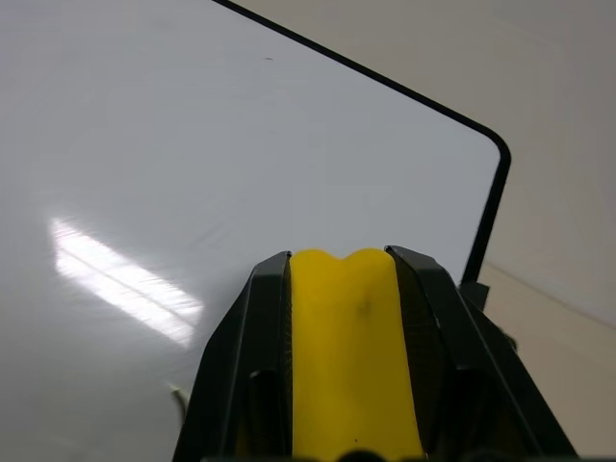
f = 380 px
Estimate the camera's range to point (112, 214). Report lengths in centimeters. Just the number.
10.8
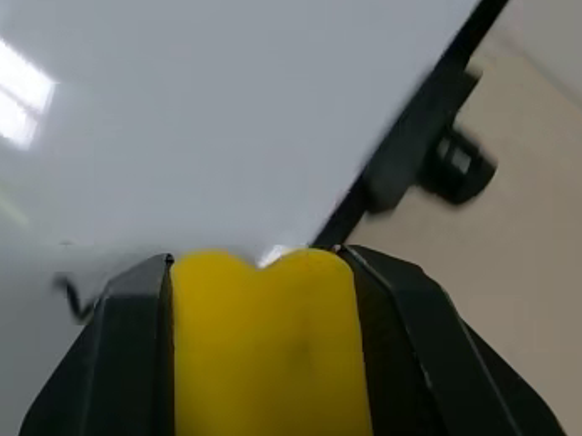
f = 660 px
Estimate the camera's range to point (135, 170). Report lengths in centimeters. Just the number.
10.3
